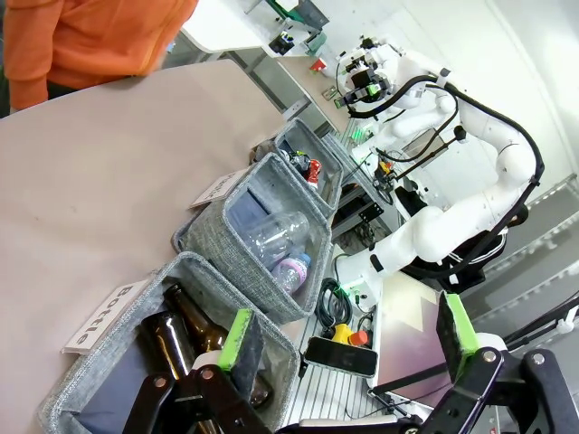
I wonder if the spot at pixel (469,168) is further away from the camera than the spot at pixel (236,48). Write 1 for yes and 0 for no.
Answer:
1
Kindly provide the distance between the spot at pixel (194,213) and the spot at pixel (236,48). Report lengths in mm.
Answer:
Around 877 millimeters, point to point.
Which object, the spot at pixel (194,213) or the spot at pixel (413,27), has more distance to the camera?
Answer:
Probably the spot at pixel (413,27).
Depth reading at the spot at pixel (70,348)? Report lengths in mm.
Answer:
270 millimeters or so.
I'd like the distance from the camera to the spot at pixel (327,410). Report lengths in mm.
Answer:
That's 710 millimeters.
